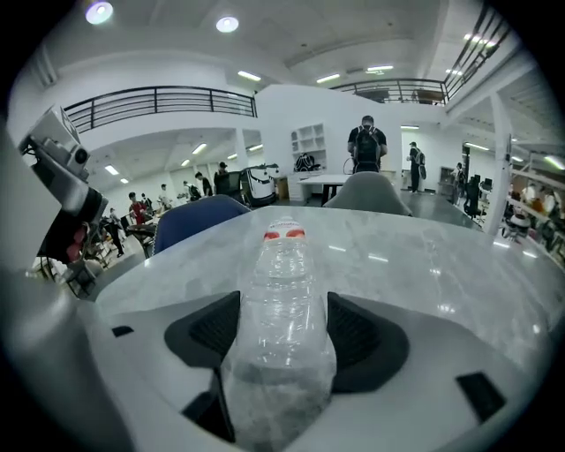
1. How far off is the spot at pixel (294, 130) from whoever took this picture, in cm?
300.7 centimetres.
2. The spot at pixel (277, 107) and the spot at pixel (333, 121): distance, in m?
1.723 metres.
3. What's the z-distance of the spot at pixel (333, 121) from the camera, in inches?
96.2 inches.
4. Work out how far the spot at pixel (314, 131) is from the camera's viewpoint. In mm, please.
2747 millimetres.
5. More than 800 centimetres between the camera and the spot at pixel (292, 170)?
No.
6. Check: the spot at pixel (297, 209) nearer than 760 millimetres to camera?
Yes.
